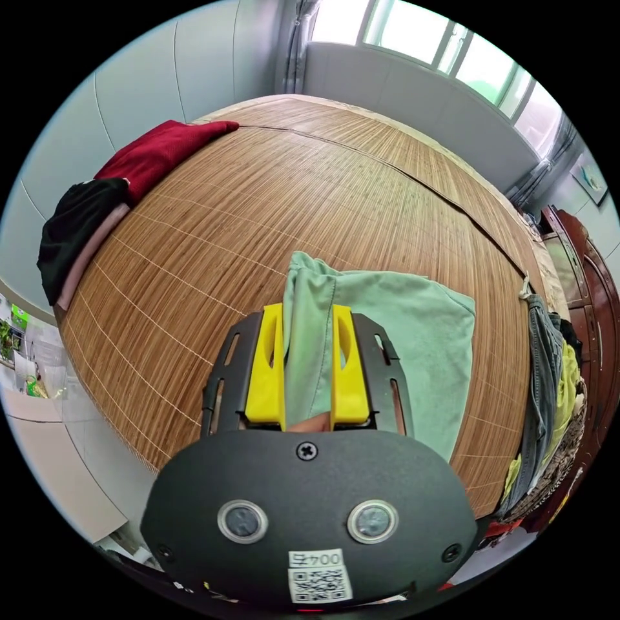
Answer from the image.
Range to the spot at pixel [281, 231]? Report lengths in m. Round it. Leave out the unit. 0.27
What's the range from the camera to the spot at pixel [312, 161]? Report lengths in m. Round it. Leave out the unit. 0.35
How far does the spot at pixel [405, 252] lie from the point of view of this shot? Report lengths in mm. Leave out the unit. 300
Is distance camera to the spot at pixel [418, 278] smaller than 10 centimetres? no
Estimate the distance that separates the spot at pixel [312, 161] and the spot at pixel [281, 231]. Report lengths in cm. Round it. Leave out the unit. 27
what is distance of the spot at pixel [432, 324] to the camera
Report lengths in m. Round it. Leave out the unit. 0.23
